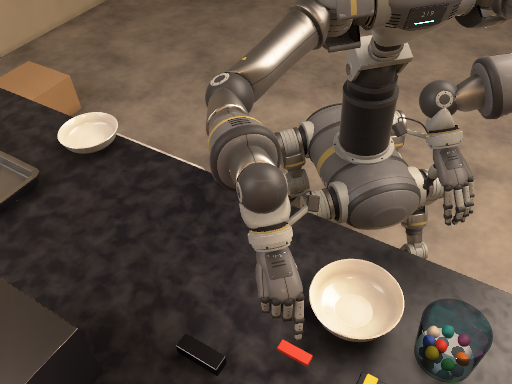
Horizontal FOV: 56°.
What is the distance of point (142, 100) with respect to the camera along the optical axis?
286.6cm

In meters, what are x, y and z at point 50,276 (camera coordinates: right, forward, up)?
(-0.431, 1.010, -0.177)

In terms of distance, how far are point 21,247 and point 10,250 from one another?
0.077 ft

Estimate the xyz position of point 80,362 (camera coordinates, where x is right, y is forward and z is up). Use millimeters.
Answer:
(-286, 786, -278)

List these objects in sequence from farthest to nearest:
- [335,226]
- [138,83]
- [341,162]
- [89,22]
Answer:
[89,22] > [138,83] > [341,162] > [335,226]

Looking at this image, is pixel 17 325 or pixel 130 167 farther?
pixel 130 167

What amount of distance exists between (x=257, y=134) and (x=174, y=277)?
15.97 inches

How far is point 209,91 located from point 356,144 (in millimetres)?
697

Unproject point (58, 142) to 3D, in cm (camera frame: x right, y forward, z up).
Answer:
(-54.7, 133.6, 13.7)

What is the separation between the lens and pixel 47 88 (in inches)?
102.31

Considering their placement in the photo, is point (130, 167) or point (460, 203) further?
point (130, 167)

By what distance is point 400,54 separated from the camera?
1291 millimetres

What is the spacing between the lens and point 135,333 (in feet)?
2.971

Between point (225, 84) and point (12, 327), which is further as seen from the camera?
point (225, 84)

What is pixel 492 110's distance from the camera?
0.862 meters

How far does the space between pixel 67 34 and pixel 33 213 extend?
280.9 cm

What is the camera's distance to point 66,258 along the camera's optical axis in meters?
1.042

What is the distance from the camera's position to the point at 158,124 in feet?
8.818

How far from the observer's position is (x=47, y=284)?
39.20 inches

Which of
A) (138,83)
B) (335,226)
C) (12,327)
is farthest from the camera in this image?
(138,83)

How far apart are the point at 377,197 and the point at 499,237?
2.889ft

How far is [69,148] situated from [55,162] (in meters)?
0.063

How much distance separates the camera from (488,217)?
208.7cm
